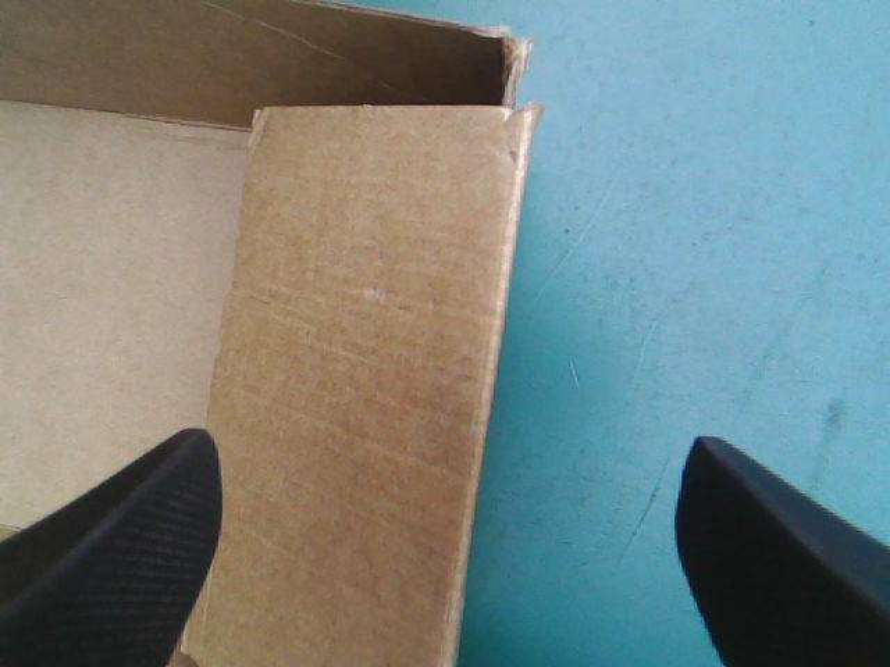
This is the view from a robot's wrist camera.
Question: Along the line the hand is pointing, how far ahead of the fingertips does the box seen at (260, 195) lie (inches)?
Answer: 3.5 inches.

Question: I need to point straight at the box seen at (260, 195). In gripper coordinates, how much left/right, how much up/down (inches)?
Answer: 2.1 inches to the left, 1.3 inches up.

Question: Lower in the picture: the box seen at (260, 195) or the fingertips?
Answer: The fingertips.

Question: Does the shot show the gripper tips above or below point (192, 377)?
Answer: Below.

